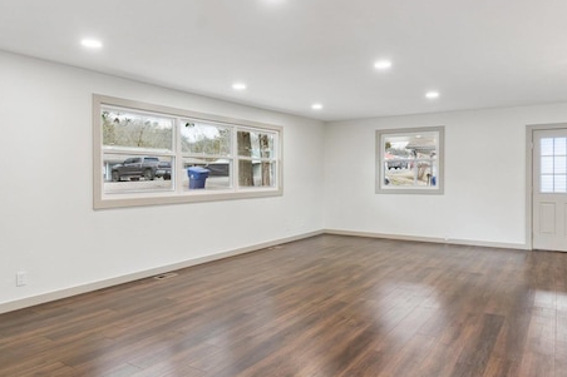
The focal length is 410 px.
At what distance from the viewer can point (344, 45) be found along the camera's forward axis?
12.2 ft

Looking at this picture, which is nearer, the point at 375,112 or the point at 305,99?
the point at 305,99

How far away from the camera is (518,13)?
290cm

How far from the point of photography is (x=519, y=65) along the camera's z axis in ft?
14.2

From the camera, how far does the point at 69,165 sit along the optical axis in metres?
4.52

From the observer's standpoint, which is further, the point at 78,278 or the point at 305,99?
the point at 305,99

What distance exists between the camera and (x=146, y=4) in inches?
112

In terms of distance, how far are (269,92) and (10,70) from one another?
120 inches

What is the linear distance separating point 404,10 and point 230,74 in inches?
96.6

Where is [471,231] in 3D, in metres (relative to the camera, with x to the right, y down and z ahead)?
(3.42, 0.77, 7.43)

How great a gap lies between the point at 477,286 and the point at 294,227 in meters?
4.00

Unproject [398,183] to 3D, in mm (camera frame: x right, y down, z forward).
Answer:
(2341, -109, 8306)

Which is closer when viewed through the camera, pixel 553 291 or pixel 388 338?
pixel 388 338

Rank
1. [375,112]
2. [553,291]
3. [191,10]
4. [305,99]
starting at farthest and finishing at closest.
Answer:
[375,112] → [305,99] → [553,291] → [191,10]

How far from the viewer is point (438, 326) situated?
352cm

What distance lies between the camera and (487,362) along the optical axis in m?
2.84

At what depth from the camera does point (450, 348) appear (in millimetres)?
3073

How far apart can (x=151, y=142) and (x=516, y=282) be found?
4.88 m

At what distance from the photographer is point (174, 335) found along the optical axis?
3.41m

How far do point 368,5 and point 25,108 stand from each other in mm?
3466

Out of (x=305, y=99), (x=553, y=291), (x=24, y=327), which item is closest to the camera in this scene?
(x=24, y=327)

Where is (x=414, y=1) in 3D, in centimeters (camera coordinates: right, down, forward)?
(90, -128, 274)

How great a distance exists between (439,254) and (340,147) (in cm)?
327
